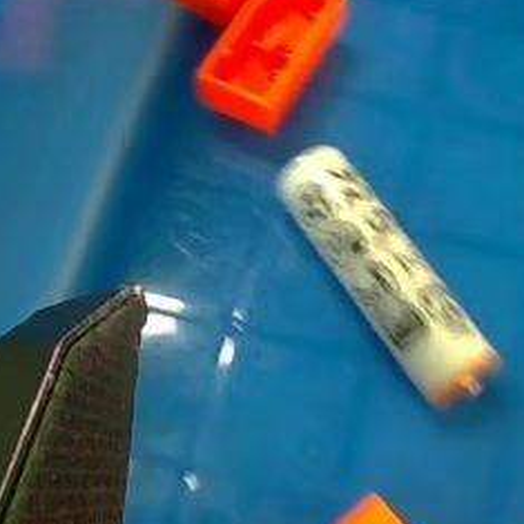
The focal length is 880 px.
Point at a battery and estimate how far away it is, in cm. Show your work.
Location: (413, 311)
Endpoints: (297, 159), (474, 393)
Size in the image = √((474 - 297)² + (393 - 159)²) = 293 px
Actual size ≈ 5.2 cm
Distance = focal length · actual size / size in the image = 880 · 5.2 / 293 = 15.6 cm
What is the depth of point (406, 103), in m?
0.182
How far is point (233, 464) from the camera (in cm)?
14.5
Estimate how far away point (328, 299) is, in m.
0.161
